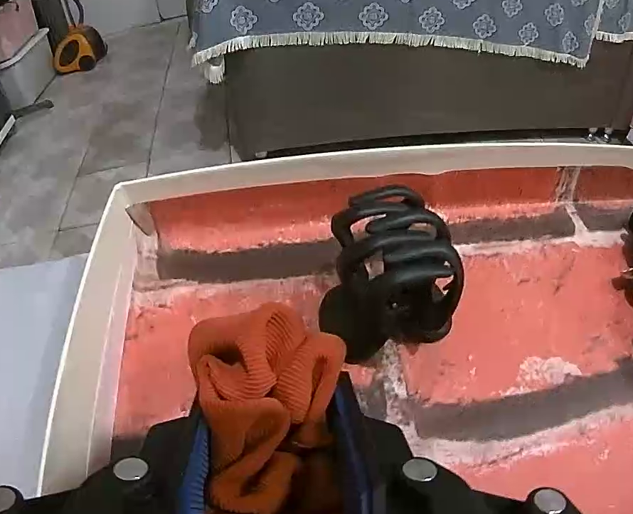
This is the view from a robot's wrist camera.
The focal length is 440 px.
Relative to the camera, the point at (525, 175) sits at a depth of 18.7 centimetres.
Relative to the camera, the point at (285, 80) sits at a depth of 121.8 centimetres.
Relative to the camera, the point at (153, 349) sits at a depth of 15.1 centimetres.
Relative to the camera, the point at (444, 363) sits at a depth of 14.5 centimetres.
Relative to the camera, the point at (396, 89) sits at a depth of 130.0 centimetres.
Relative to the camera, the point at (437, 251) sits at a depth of 12.1 centimetres.
